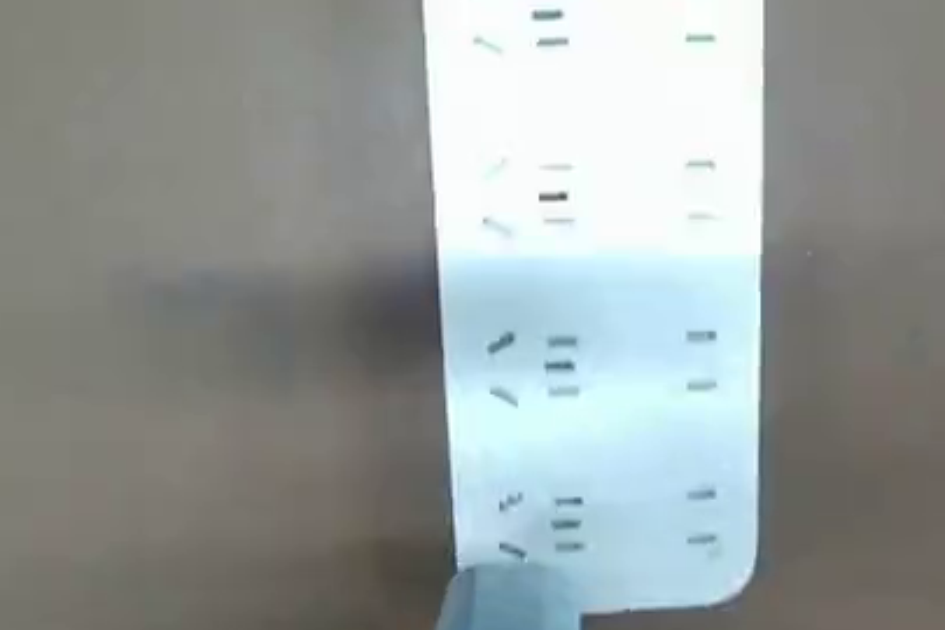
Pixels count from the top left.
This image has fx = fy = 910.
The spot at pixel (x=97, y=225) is 0 mm above the table.
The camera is 243 mm above the table.
